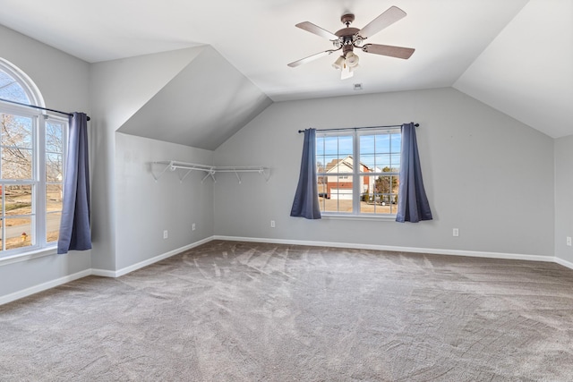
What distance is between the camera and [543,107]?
3.56m

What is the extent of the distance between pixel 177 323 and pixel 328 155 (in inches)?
147

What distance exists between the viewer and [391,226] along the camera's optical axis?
15.7ft

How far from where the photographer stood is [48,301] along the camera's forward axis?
2.84 metres

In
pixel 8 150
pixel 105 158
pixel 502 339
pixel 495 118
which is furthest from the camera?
pixel 495 118

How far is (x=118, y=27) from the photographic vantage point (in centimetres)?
279

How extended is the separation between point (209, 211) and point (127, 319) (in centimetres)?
323

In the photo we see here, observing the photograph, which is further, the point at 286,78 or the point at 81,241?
the point at 286,78

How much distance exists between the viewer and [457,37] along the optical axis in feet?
9.65

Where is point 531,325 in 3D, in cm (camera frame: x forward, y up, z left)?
(238, -113, -206)

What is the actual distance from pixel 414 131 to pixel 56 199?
5.08m

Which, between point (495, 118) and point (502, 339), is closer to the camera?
point (502, 339)

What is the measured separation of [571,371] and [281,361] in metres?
1.86

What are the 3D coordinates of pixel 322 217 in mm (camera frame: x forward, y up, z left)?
(5129, -486, -656)

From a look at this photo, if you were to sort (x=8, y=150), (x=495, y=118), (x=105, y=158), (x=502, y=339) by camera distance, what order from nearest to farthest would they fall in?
(x=502, y=339)
(x=8, y=150)
(x=105, y=158)
(x=495, y=118)

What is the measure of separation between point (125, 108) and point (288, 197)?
2936mm

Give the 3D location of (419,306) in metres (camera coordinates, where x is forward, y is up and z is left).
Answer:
(2.74, -1.12, -1.29)

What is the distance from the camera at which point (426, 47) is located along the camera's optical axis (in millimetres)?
3201

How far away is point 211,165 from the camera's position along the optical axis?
570cm

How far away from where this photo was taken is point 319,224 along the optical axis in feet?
16.9

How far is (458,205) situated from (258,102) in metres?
3.72

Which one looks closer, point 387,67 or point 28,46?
point 28,46

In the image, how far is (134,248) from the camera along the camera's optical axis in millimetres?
3828
